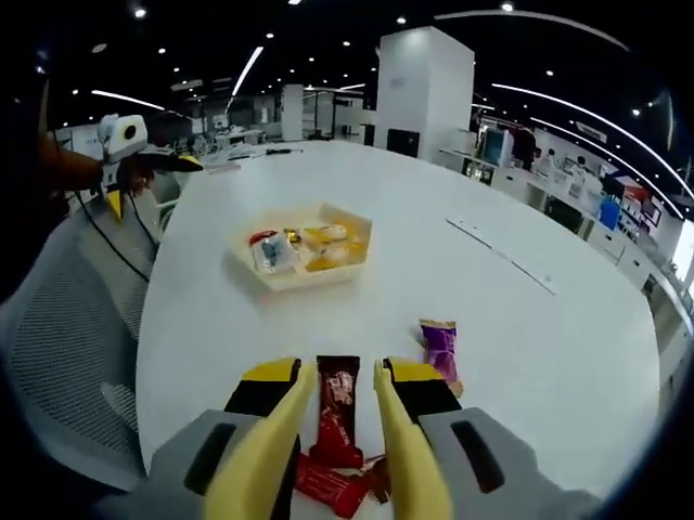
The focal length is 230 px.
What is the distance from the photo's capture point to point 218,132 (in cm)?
519.1

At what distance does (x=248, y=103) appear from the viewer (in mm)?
5198

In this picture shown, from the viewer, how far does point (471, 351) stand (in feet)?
0.652

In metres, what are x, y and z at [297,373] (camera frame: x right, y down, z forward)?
(-0.020, 0.048, 0.088)

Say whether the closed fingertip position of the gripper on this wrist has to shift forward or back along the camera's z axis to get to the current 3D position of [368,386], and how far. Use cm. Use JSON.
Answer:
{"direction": "forward", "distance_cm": 4.5}

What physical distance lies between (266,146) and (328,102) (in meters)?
5.825

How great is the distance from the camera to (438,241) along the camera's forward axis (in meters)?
0.388

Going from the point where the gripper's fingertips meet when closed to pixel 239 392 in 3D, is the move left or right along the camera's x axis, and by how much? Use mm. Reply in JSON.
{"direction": "left", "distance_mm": 51}

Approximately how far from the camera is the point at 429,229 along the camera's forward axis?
0.427m

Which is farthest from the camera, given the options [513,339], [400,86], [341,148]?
[400,86]

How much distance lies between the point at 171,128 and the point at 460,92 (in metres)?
7.424

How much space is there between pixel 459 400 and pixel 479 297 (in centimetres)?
15.7

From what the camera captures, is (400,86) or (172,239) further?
(400,86)

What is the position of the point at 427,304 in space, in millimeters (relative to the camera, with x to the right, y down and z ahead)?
(99, 52, 256)

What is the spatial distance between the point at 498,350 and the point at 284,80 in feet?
24.996

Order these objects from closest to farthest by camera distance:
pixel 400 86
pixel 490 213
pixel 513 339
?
pixel 513 339 → pixel 490 213 → pixel 400 86

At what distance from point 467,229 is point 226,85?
7567 mm

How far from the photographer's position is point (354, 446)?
0.119 metres

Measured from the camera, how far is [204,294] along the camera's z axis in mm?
250

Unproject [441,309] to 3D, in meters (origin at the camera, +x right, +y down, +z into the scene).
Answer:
(0.116, 0.058, 0.251)

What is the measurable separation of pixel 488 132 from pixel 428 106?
85.9 cm

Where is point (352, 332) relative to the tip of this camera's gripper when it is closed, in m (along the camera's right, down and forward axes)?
(-0.002, 0.016, 0.094)

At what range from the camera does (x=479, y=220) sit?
491mm

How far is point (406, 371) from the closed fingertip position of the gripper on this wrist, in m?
0.042

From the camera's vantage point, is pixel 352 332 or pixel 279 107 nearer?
pixel 352 332

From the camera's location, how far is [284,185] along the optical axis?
61.2cm

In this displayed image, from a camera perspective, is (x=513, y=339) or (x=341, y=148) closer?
(x=513, y=339)
